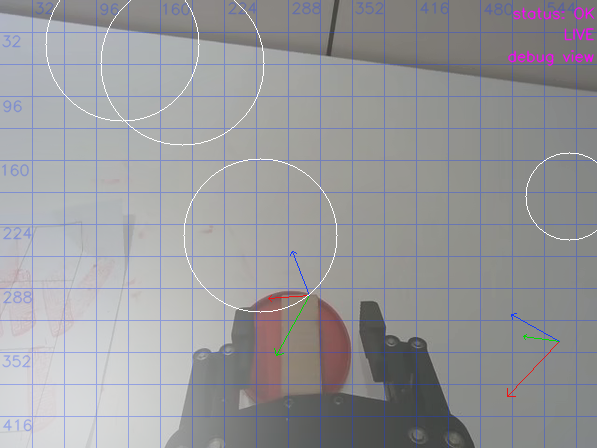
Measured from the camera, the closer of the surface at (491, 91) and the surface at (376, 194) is the surface at (376, 194).
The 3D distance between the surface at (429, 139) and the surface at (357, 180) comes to 8.4 cm.
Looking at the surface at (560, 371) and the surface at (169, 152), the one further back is the surface at (169, 152).
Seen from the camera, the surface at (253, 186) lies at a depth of 27.4 cm.
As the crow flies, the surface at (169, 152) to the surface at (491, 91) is 31.7 cm.
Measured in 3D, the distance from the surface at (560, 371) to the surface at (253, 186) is 23.7 cm.
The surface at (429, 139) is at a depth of 31.8 cm.
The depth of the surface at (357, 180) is 28.6 cm.
